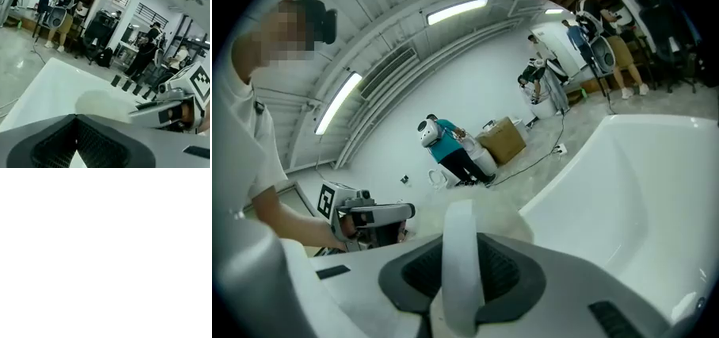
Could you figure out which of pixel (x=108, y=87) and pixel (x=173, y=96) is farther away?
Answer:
Pixel (x=108, y=87)
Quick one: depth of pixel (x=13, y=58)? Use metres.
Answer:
1.35 m
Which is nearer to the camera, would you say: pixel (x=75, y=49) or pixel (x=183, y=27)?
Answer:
Pixel (x=75, y=49)
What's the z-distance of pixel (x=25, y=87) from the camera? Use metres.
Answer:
1.14 m
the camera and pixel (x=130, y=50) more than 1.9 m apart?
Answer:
Yes
